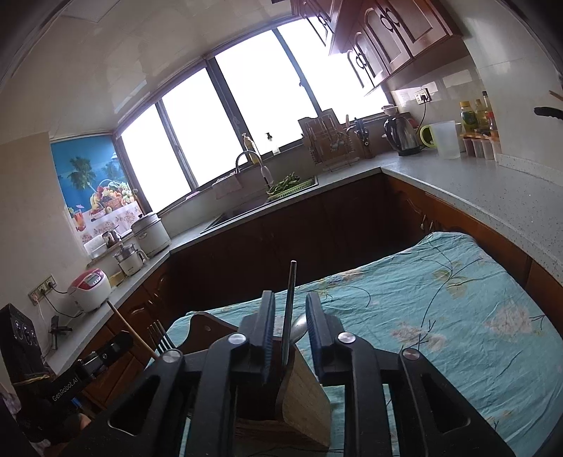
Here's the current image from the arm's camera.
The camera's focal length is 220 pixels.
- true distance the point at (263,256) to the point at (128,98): 188 centimeters
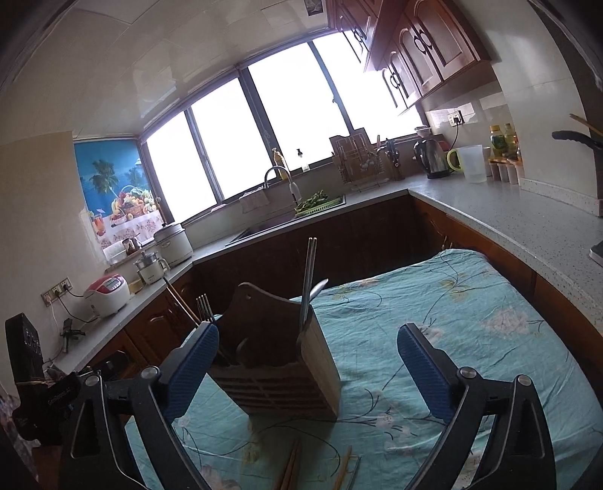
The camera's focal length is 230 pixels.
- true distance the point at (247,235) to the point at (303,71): 136 centimeters
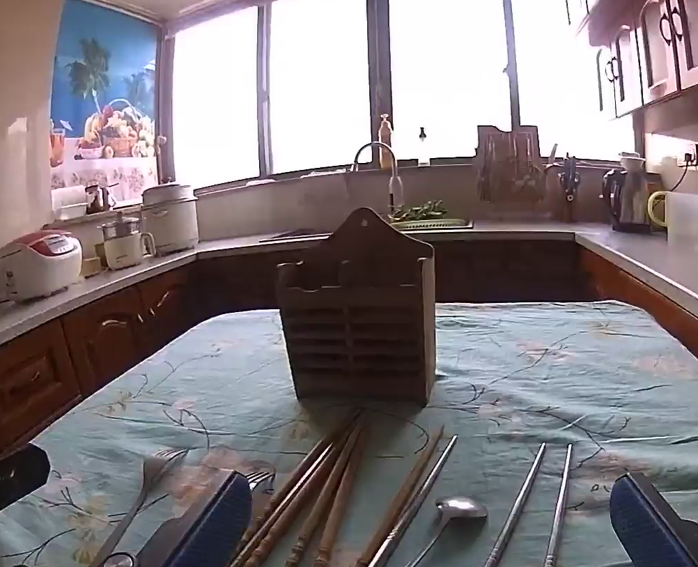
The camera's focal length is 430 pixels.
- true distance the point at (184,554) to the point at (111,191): 219 centimeters
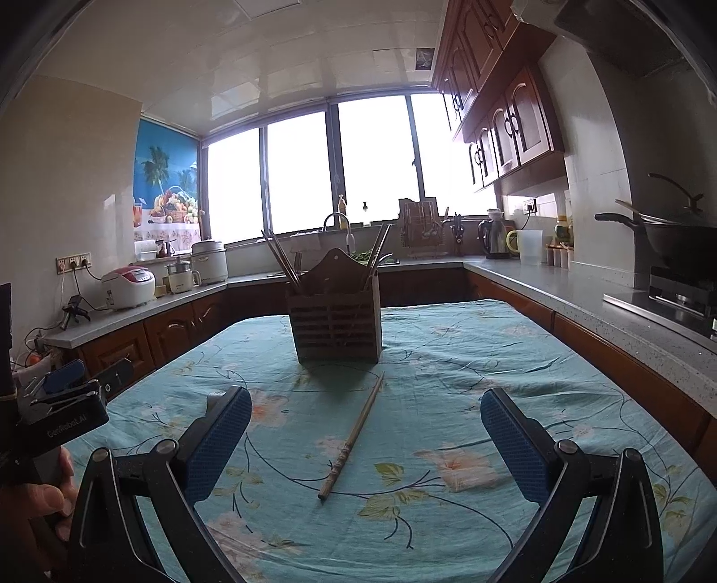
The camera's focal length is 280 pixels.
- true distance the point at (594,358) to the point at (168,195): 247 centimeters
